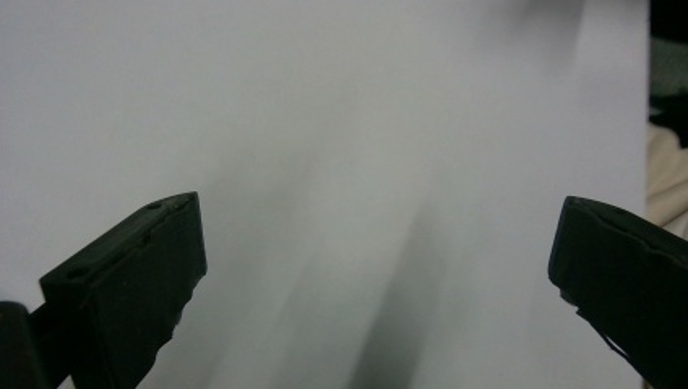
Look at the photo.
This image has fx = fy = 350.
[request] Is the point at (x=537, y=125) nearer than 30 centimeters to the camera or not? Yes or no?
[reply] Yes
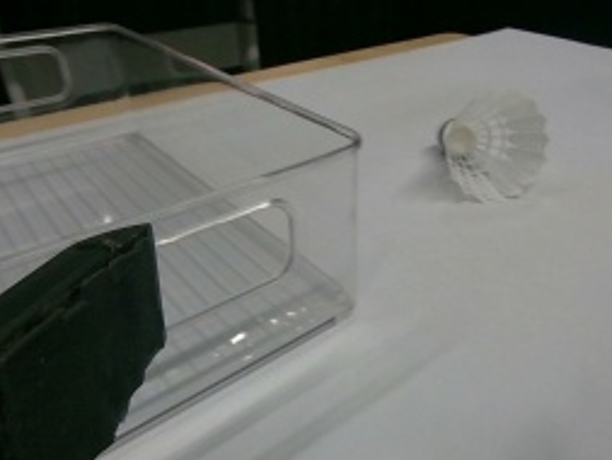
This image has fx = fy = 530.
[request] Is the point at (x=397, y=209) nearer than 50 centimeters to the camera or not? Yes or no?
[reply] Yes
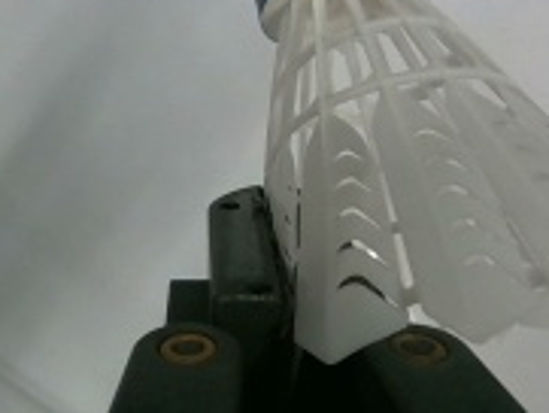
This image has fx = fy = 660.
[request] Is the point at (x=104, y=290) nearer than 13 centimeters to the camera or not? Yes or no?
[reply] No
